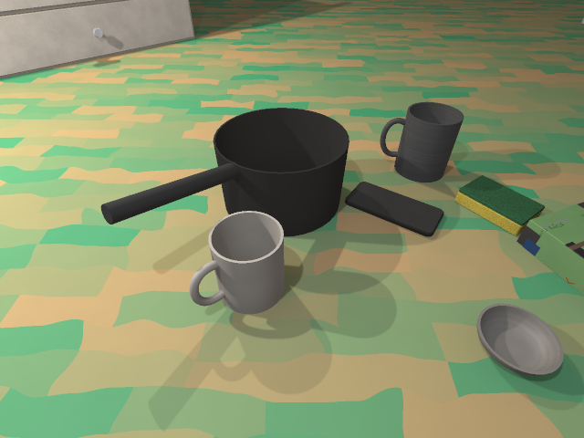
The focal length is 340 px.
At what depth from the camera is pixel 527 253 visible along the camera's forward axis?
1.609ft

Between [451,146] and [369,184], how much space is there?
15.1 centimetres

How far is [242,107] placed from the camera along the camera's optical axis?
0.86 metres

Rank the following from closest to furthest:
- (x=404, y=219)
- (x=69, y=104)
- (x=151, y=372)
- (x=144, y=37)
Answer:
(x=151, y=372) → (x=404, y=219) → (x=69, y=104) → (x=144, y=37)

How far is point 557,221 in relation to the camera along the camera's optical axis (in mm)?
475

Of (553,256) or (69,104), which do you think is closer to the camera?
(553,256)

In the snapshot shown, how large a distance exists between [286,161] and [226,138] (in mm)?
136

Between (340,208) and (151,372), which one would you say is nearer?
(151,372)

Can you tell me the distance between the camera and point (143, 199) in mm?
358

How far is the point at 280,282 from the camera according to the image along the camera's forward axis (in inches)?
16.14

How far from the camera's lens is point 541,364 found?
35.9 cm

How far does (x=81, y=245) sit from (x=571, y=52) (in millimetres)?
1637

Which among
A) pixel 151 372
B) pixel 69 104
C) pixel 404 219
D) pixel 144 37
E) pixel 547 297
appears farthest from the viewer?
pixel 144 37

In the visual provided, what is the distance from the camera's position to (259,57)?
45.98 inches

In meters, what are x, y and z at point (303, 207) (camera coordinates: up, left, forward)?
(0.016, -0.016, 0.479)

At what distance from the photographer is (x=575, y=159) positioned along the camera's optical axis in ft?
2.24

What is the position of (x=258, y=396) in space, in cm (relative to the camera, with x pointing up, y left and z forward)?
(-17.7, 3.3, 34.1)

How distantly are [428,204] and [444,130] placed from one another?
0.399ft

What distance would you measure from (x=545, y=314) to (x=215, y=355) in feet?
1.29

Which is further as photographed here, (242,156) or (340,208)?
(242,156)

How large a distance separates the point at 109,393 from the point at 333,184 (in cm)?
36.0

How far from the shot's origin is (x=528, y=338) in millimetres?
385

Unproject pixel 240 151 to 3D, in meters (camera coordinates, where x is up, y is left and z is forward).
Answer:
(0.116, 0.090, 0.595)
